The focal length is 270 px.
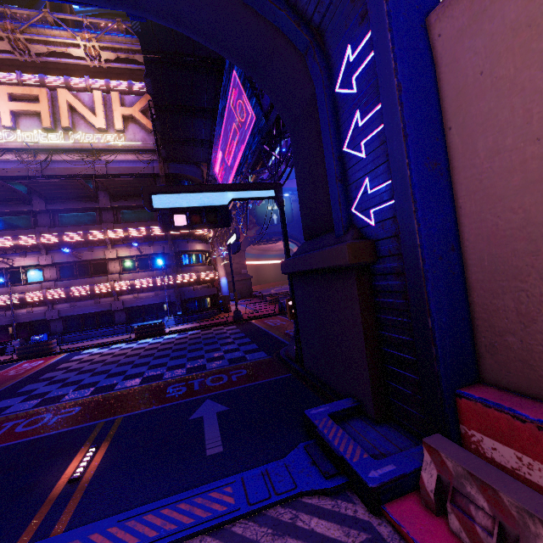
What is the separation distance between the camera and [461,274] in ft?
15.1

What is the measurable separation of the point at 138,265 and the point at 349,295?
80.4ft

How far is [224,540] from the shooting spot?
3891 mm

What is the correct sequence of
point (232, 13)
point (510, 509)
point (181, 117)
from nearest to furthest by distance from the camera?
1. point (510, 509)
2. point (232, 13)
3. point (181, 117)

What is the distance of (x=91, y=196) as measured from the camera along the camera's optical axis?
2334 centimetres

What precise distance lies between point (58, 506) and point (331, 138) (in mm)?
9279

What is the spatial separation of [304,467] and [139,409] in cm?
608

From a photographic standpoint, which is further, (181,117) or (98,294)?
(98,294)

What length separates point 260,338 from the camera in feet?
53.3

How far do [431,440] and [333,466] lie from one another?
182 cm

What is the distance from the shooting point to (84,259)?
2416cm

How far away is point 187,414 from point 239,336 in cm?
990

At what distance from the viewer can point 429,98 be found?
15.1 feet

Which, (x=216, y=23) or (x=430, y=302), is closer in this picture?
(x=430, y=302)

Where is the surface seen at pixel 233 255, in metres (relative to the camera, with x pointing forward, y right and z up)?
(49.72, -6.91, 2.87)

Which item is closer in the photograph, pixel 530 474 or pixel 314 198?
pixel 530 474

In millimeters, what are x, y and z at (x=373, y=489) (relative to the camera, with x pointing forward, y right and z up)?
(3941, 1484, -3172)

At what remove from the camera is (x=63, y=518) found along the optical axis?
4.65 metres

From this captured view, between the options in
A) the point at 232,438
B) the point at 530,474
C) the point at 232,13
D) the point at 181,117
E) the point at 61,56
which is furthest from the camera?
the point at 61,56

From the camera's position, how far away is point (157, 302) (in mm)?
25641

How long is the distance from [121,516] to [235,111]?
17457 mm

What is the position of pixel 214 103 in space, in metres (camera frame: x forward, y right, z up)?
(18.36, -3.87, 11.39)

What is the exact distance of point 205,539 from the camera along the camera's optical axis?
394 centimetres
